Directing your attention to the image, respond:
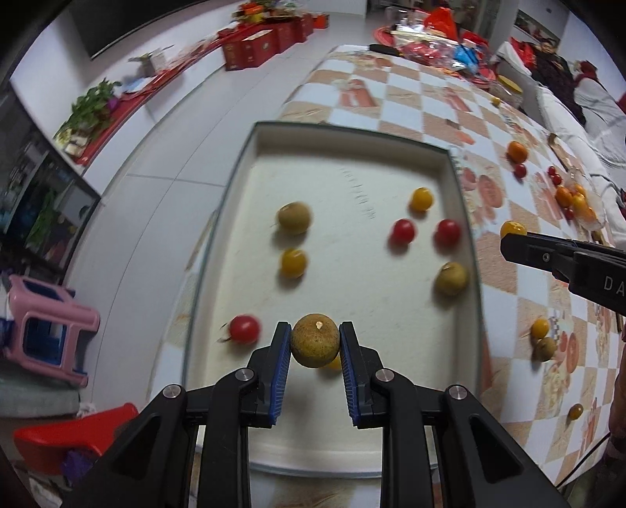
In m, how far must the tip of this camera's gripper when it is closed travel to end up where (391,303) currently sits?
0.080

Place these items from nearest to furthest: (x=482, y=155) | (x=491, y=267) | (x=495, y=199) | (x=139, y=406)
1. (x=491, y=267)
2. (x=495, y=199)
3. (x=482, y=155)
4. (x=139, y=406)

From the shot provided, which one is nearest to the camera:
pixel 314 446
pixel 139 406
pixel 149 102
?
pixel 314 446

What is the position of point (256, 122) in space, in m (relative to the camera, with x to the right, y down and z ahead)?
(-0.059, -0.147, 0.208)

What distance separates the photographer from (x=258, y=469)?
0.131 metres

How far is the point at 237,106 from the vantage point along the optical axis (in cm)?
115.7

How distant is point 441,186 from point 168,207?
1.047 meters

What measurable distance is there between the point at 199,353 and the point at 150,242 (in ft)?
3.057

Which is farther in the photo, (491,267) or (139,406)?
(139,406)

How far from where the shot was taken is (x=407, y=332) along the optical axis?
174mm

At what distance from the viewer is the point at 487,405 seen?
15.1 centimetres

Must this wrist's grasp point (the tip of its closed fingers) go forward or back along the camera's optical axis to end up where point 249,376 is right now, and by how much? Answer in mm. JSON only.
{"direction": "back", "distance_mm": 57}

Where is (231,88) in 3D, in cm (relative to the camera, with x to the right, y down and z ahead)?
(-57.6, -123.5, 125.5)

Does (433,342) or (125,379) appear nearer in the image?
(433,342)

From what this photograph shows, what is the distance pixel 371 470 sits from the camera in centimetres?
13.3

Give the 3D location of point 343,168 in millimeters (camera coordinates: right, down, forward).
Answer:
(29, -99, 228)

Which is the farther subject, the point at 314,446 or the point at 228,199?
the point at 228,199

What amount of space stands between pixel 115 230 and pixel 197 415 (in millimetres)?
1256

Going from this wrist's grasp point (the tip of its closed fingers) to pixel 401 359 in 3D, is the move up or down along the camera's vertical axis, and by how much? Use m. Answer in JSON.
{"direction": "down", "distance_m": 0.036}

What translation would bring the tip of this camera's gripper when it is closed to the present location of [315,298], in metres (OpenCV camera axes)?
(0.000, -0.011, 0.052)

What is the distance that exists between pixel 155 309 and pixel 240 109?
116.0 centimetres

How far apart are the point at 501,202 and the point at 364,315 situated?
0.234 metres

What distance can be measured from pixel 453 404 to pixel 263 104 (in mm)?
1520

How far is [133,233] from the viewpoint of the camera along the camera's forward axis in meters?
0.857

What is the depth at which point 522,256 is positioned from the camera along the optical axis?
0.365ft

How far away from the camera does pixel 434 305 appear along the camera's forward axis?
0.183 meters

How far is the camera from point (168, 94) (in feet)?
3.299
